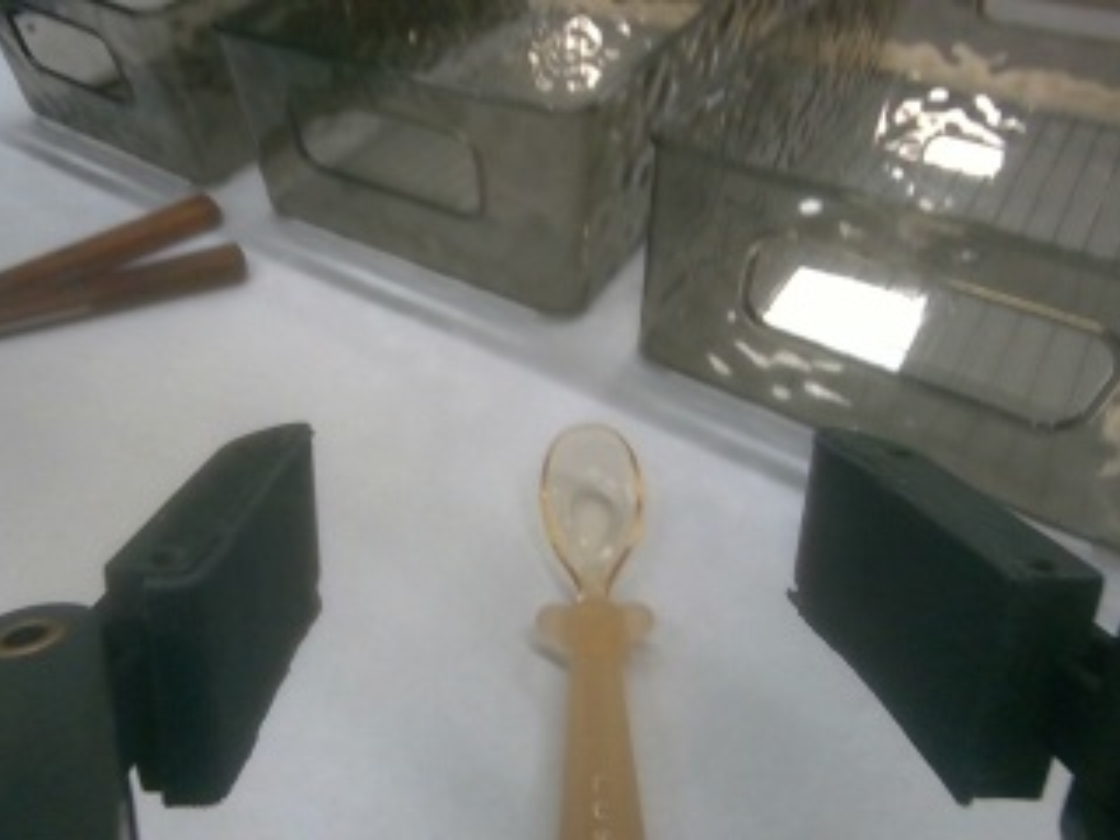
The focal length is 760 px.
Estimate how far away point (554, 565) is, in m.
0.20
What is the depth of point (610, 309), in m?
0.27
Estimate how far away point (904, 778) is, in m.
0.16
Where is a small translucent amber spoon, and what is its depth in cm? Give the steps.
Location: (589, 614)
Endpoints: (537, 631), (649, 631)
Size in the image = 649 - 537 = 112 px
Actual size ~ 2.7 cm
Depth = focal length * actual size / size in the image = 760 * 2.7 / 112 = 18.3 cm
